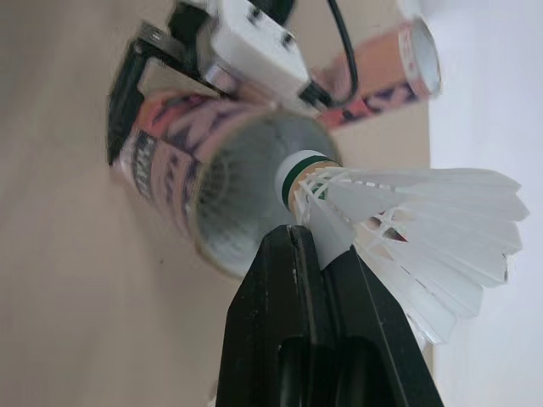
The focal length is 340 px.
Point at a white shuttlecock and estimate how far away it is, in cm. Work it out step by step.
Position in the image: (447, 262)
Opposite edges: (312, 151), (503, 282)
Size in pixels = √((503 - 312)² + (282 - 151)²) = 232 px
True size ≈ 7.6 cm
Depth = focal length × true size / size in pixels = 340 × 7.6 / 232 = 11.1 cm
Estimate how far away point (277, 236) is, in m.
0.076
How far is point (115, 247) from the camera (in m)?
0.219
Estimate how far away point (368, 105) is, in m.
0.309
